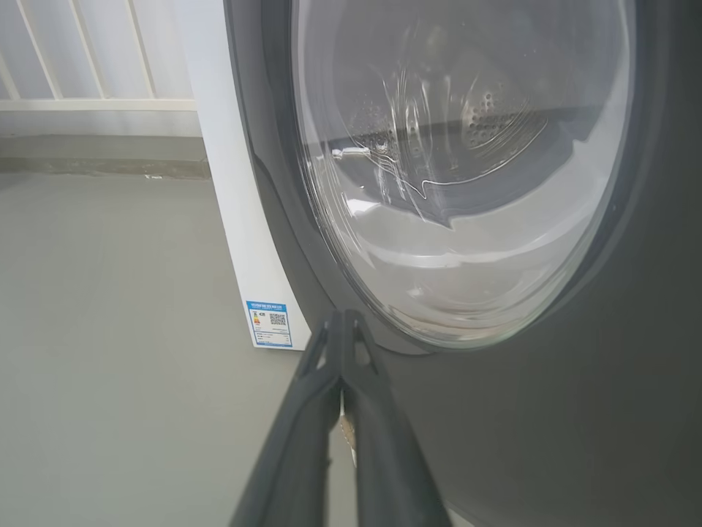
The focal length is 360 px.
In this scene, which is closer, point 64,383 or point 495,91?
point 495,91

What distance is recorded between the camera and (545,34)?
0.361 metres

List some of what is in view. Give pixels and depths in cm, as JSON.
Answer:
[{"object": "washing machine door", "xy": [461, 183], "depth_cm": 46.2}]

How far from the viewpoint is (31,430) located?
516 millimetres

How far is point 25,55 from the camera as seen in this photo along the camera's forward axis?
3.527 feet

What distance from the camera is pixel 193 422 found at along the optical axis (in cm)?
53.9

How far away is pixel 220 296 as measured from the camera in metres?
0.756

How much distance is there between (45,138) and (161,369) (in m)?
1.244

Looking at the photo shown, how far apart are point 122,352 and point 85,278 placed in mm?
277

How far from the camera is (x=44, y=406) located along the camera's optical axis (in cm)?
54.9

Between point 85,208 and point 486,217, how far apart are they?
113.1cm

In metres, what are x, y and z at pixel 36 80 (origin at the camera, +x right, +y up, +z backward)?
(-1.029, 0.598, -1.123)

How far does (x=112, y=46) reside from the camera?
1.053 m

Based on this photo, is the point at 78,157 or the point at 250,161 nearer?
the point at 250,161

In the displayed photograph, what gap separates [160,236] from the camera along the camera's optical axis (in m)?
0.940

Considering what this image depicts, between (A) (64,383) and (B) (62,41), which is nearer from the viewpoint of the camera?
(A) (64,383)

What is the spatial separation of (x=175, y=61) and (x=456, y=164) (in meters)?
1.024

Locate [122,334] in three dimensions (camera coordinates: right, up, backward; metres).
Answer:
(-0.428, -0.133, -0.670)
